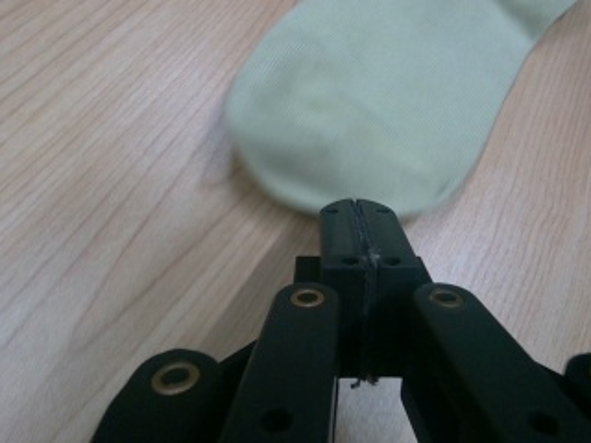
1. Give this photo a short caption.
Gripper near a pale green sock
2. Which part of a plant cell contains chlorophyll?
The chloroplast
3. How far is the sock at (377, 102) from me, looking through this camera (inches)? Round it.
approximately 5in
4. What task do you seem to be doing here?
Possibly handling a sock
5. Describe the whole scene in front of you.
A pale green sock lies on a light wood-grain surface, running out of view at the top. My black gripper reaches in from the bottom with its fingers closed, close to the rounded end of the sock.
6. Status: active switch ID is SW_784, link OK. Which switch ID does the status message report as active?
The active switch ID is SW_784.
